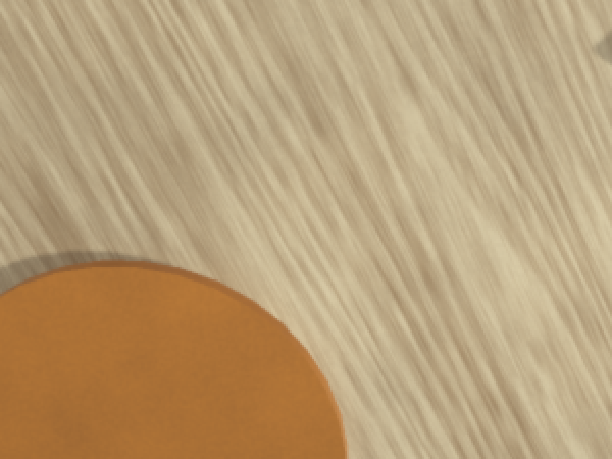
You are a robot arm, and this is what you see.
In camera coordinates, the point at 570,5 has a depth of 20cm.
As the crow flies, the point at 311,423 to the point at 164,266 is 4cm.
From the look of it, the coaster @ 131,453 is 23cm from the camera.
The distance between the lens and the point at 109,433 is 23cm.
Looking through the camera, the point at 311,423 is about 23cm away.
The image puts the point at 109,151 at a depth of 22cm.
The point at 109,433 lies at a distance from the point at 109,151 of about 6cm.
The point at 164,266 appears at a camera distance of 22cm.
